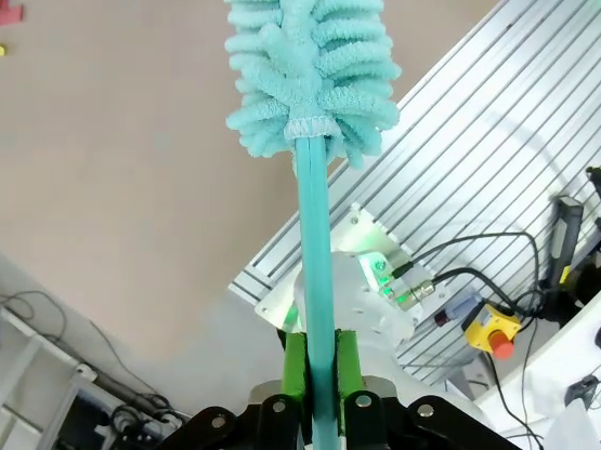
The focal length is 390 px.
Do you think the spot at <522, 67> or the spot at <367, 26> is closer to the camera?
The spot at <367, 26>.
Please report the distance between the lens and the spot at <339, 48>. Give it in centimeters. Round it. Write numbers in words.
Thirteen centimetres.
Compute the depth of the spot at <229, 318> in camera coordinates. Give it in centimeters. Round it. Write numbers in words.
One hundred forty-eight centimetres.
Could you work out the distance between the spot at <116, 41> and the spot at <367, 26>? Give it in centimeters. Round it. Write numbers in words.
Thirty-two centimetres.
Along the viewing direction, how far away is the spot at <28, 95>? Give it in centimeters. Round it. Write numbers in words.
Thirty-five centimetres.
Is the spot at <116, 41> nearer to the point the photo was taken from than the spot at <595, 3>?
Yes.
I want to know how far the spot at <339, 48> is from the spot at <229, 318>. Give it in centimeters. Round it. Write numbers in words.
One hundred forty-four centimetres.
Estimate, in the real 3D scene, the distance from the spot at <595, 3> to the spot at <522, 67>. Give it in centimeters. Round it. Write numbers in words.
Twenty-one centimetres.
